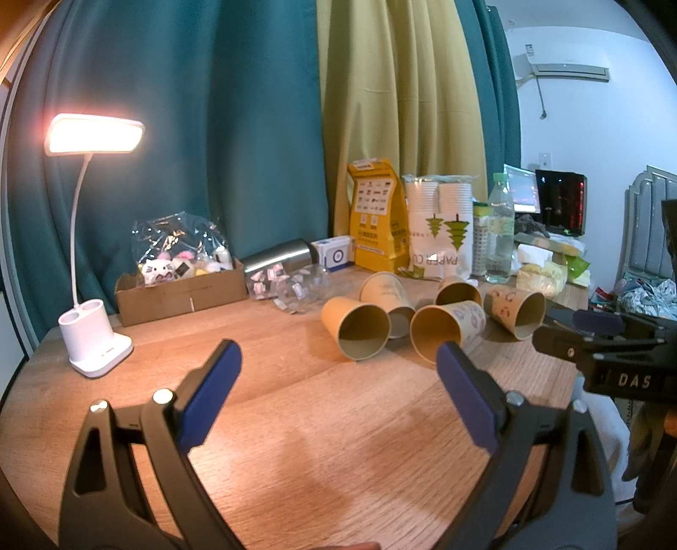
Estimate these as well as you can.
The surface at <523, 390> sits 203 mm from the camera.
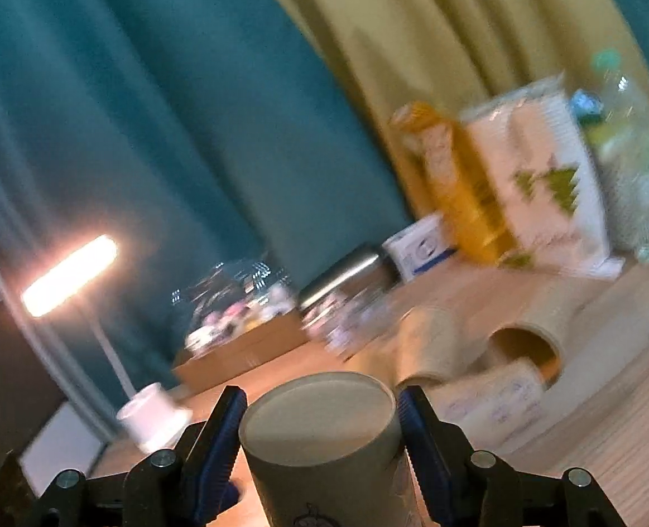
The surface at <469, 402> sits 203 mm from the camera.
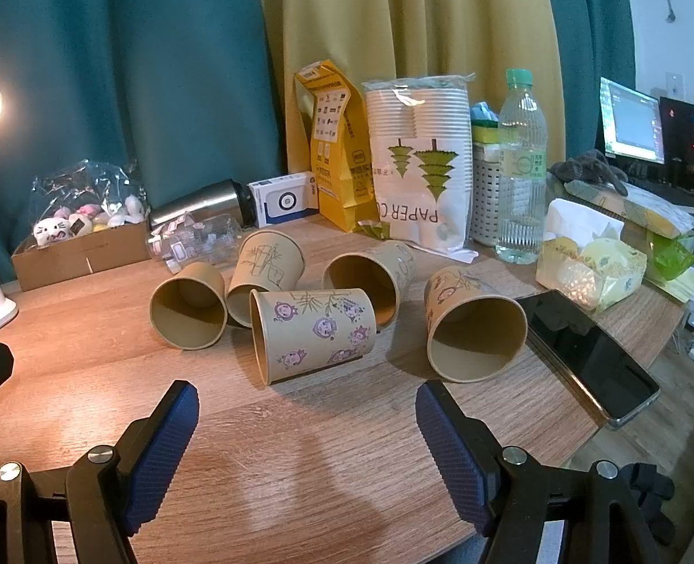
The phone @ <591, 355> sits 235 mm from the camera.
